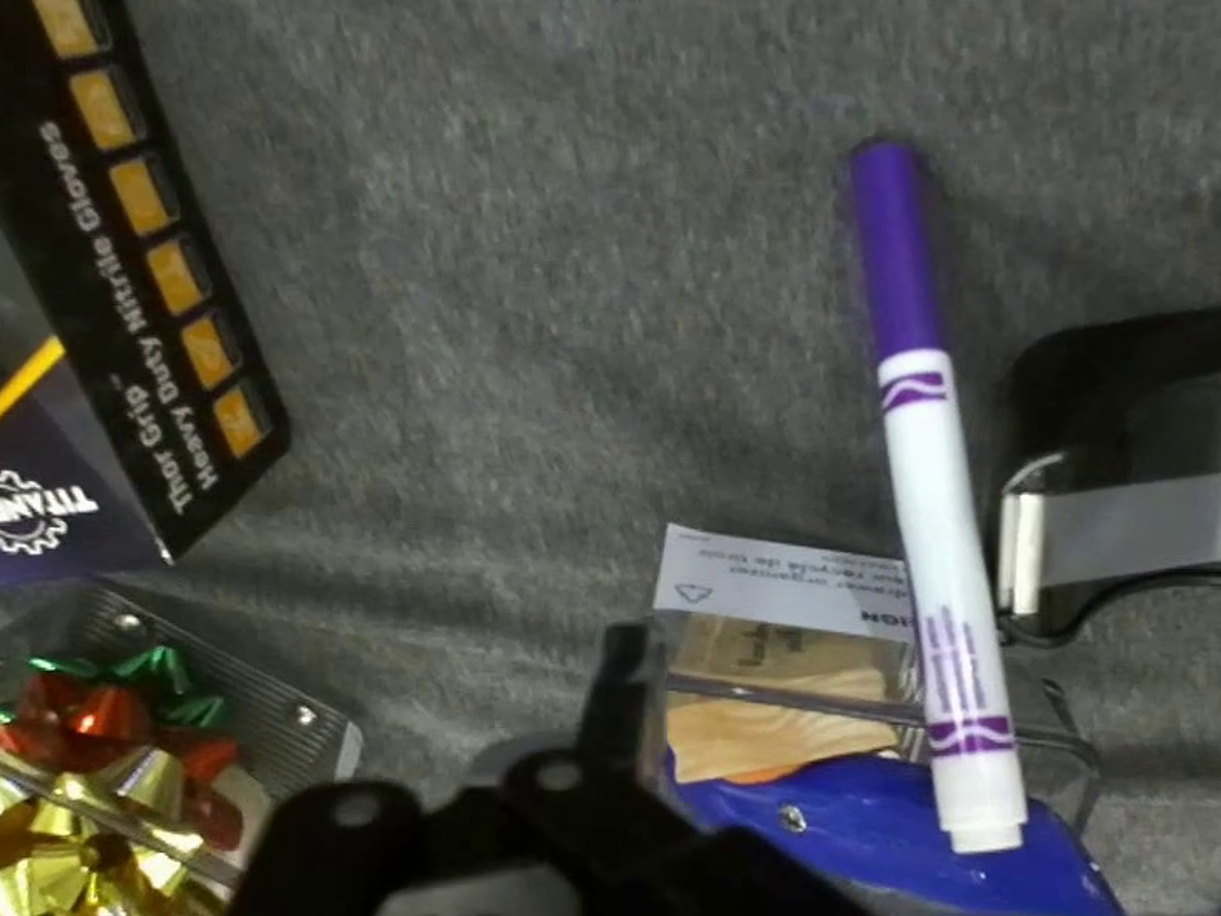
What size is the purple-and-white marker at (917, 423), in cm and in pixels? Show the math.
Actual size: about 14.8 cm
Edges: (870, 142), (989, 849)
Apparent size = sqrt((989 - 870)^2 + (849 - 142)^2) = 717 px
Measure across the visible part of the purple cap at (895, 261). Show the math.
Actual size: about 4.6 cm
Edges: (879, 140), (907, 350)
Apparent size = sqrt((907 - 879)^2 + (350 - 140)^2) = 212 px
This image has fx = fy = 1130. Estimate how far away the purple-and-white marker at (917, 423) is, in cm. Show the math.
Depth = focal length * actual size / apparent size = 1130 * 14.8 / 717 = 23.3 cm
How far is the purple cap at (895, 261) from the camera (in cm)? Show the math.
Depth = focal length * actual size / apparent size = 1130 * 4.6 / 212 = 24.5 cm
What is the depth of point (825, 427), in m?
0.282
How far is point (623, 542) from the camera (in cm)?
30.4
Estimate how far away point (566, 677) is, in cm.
32.6
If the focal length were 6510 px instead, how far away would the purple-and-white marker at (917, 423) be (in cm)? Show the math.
Depth = focal length * actual size / apparent size = 6510 * 14.8 / 717 = 134.4 cm
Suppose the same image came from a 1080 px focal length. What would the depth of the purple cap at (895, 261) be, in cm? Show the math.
Depth = focal length * actual size / apparent size = 1080 * 4.6 / 212 = 23.4 cm
